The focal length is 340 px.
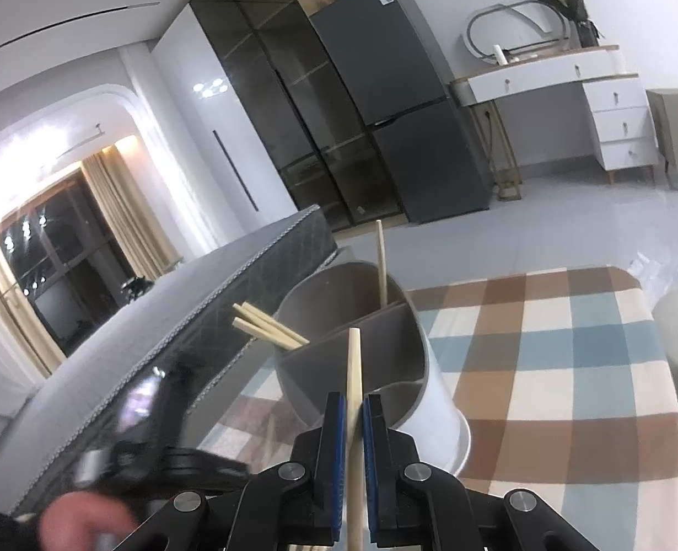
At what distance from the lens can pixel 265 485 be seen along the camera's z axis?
2.61 inches

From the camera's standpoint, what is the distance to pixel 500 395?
29.3cm

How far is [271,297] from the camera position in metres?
1.02

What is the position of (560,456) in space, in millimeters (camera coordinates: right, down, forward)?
(179, 141, 203)

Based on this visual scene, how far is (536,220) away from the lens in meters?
1.36

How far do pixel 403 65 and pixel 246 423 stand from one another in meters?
1.69

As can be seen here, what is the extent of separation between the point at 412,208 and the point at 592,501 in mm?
1852

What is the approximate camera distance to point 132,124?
332.6cm

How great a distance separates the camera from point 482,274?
1196 mm

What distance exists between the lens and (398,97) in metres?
1.57

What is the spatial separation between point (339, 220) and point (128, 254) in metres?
3.02

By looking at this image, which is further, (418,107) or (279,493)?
(418,107)

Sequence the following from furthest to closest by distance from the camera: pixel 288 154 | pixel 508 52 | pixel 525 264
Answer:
pixel 288 154 → pixel 508 52 → pixel 525 264

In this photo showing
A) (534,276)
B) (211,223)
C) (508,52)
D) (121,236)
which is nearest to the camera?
(534,276)

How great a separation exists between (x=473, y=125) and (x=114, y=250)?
166.57 inches

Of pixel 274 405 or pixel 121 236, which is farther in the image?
pixel 121 236

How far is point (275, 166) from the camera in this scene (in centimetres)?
232.3

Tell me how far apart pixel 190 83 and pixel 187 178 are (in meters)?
0.82

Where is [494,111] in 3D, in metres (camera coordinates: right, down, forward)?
(0.874, -0.982, 1.667)

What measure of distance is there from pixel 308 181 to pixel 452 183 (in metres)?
0.99

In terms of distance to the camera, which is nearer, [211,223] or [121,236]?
[211,223]

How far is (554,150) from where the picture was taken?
5.701 feet

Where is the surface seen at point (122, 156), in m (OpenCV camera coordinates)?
(-2.897, -1.681, 3.703)
